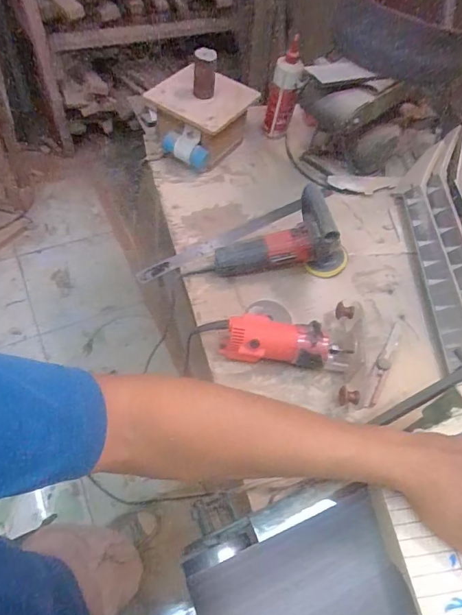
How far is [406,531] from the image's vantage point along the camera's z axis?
34.5cm

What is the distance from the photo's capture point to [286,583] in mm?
339

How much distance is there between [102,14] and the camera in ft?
5.285

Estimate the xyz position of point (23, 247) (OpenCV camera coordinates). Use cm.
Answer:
(-83.8, -24.5, 169.1)

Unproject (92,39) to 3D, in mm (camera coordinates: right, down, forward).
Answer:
(-566, -1095, 1706)

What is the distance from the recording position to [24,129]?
194.5 centimetres

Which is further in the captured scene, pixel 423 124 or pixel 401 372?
pixel 423 124

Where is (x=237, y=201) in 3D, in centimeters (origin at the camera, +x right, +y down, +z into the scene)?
(1.4, -24.1, 94.9)

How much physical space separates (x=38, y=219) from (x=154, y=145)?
3.371 ft

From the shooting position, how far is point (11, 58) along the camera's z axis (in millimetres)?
1748

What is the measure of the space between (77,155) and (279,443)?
2.039m

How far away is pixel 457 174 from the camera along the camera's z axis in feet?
3.223

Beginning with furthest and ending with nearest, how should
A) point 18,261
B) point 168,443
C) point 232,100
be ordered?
point 18,261 → point 232,100 → point 168,443

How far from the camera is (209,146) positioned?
0.942 metres

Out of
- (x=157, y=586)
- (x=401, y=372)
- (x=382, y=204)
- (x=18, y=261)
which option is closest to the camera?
(x=401, y=372)

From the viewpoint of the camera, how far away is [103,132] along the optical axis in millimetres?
1960

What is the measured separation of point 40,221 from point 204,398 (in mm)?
1752

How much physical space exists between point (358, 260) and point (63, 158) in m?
1.679

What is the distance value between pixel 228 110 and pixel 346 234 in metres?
0.373

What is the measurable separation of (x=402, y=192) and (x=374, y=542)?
0.831 m

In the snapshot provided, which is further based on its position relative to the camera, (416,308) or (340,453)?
(416,308)

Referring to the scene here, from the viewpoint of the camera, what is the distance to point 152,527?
3.889 feet

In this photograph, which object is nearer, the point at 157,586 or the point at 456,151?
the point at 456,151
